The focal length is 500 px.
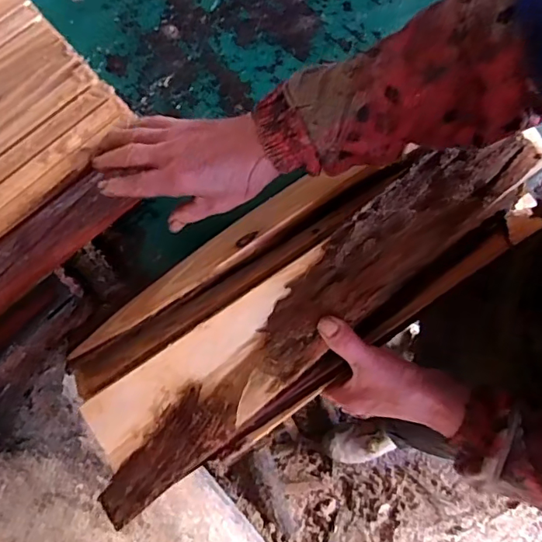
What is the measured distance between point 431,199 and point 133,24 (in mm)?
442

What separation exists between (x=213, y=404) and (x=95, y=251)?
0.243 meters

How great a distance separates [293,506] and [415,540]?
0.316 m

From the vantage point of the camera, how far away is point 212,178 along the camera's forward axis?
41.4 centimetres

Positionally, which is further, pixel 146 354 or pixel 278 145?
pixel 146 354

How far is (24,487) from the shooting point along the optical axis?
1.591ft

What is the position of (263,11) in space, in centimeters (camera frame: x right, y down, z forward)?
(-1.0, -33.3, 64.1)

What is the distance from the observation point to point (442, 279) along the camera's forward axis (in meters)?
0.533

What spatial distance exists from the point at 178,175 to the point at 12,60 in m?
0.260

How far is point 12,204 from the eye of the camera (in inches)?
18.49

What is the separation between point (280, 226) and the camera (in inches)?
19.87

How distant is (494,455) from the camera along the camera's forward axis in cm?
39.1

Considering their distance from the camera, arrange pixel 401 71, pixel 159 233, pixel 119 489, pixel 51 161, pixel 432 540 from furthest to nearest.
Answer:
pixel 432 540
pixel 159 233
pixel 51 161
pixel 119 489
pixel 401 71

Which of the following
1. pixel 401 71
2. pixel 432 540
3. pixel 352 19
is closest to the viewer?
pixel 401 71

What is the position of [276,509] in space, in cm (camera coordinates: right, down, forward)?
(1.2, 58.6, 123.4)

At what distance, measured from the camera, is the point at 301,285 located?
46.1 cm

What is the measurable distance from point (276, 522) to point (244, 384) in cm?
92.6

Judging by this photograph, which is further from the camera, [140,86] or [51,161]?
[140,86]

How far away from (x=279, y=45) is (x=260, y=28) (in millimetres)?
35

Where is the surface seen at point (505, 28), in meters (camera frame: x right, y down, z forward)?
(0.161, -0.166, 0.344)

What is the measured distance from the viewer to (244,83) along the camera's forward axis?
0.616 m

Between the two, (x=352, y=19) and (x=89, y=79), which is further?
(x=352, y=19)

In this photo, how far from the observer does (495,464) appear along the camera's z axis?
39.3 centimetres
